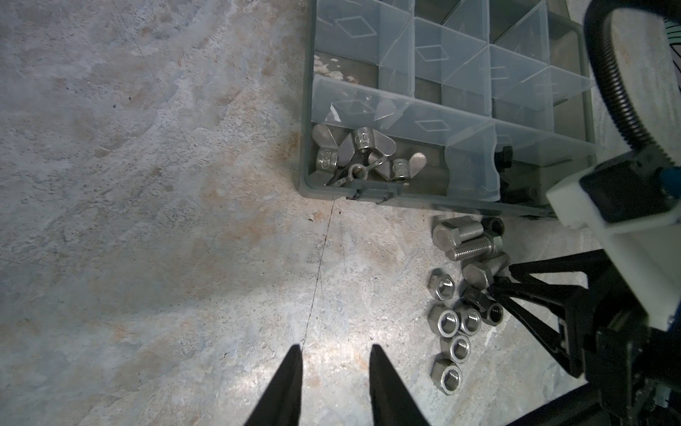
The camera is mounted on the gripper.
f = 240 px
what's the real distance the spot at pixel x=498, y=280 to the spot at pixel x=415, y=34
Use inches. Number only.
9
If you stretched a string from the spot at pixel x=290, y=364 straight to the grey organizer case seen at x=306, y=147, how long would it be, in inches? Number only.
5
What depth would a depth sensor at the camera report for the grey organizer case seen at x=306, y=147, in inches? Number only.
6
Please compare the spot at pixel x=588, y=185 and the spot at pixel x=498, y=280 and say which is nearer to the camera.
spot at pixel x=588, y=185
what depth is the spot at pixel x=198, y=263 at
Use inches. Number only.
7
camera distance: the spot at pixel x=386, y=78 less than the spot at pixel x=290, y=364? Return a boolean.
False
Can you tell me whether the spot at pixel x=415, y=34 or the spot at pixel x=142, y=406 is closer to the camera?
spot at pixel x=142, y=406
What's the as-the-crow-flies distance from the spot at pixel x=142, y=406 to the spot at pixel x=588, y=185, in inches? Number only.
12
